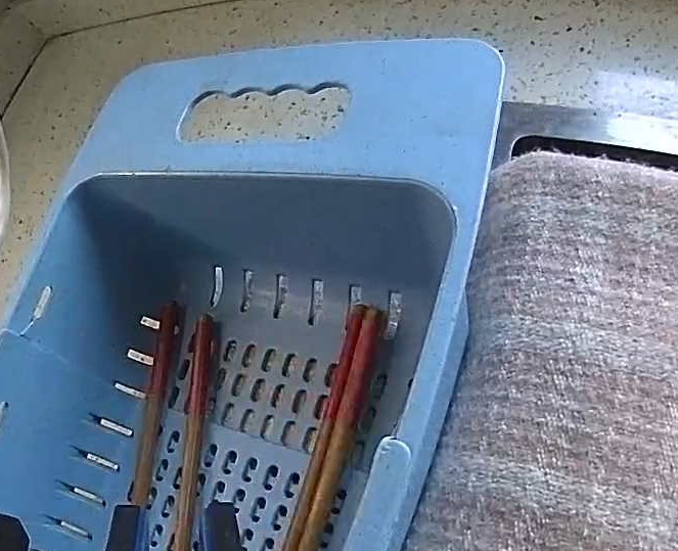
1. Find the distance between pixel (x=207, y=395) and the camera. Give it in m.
0.268 m.
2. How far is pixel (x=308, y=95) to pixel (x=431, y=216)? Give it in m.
0.070 m.
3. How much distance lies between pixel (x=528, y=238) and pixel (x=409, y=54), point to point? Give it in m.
0.076 m.
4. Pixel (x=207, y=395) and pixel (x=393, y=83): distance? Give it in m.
0.152 m.
